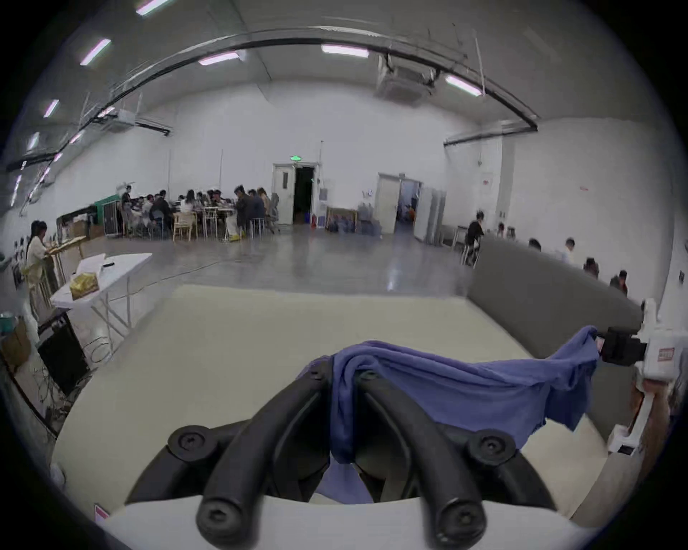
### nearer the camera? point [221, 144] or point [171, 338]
It looks like point [171, 338] is nearer.

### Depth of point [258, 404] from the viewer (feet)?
About 1.6 ft from the camera.

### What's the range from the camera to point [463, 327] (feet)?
Somewhere near 3.2 ft.

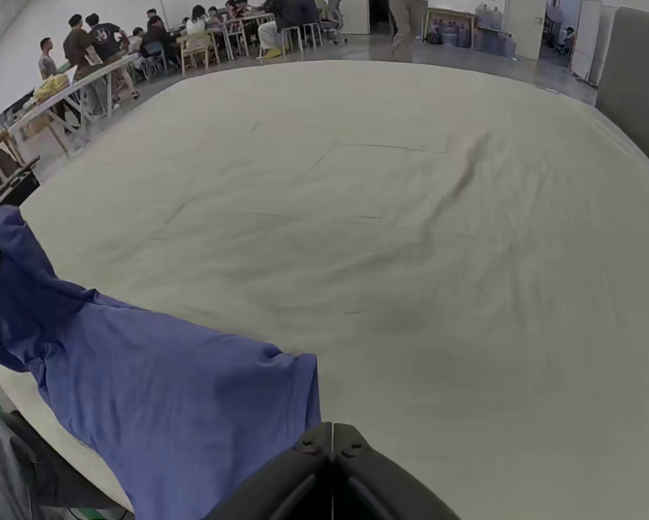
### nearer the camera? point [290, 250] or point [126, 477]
It looks like point [126, 477] is nearer.

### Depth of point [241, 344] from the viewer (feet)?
About 0.8 ft from the camera.

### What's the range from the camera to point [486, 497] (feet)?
Somewhere near 0.5 ft.

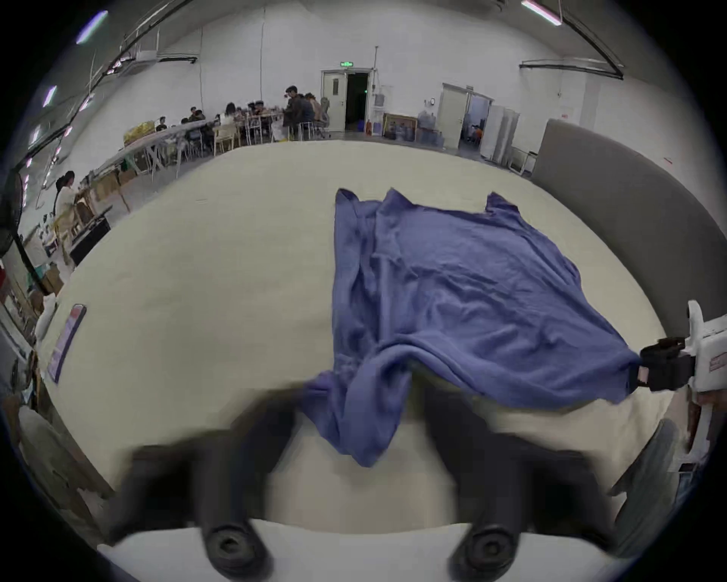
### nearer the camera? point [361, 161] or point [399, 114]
It looks like point [361, 161] is nearer.

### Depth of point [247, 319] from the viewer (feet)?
About 0.6 ft from the camera.

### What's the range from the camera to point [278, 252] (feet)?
Somewhere near 0.9 ft.

